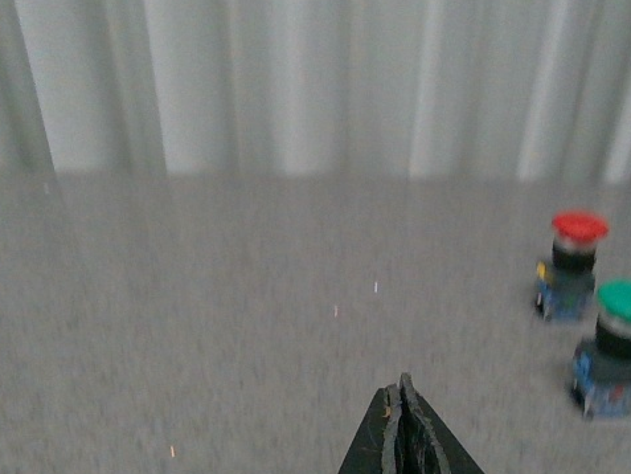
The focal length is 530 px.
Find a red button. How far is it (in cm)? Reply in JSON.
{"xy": [582, 227], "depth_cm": 36.4}
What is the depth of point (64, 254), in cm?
49.1
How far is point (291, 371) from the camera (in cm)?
34.4
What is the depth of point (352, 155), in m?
0.692
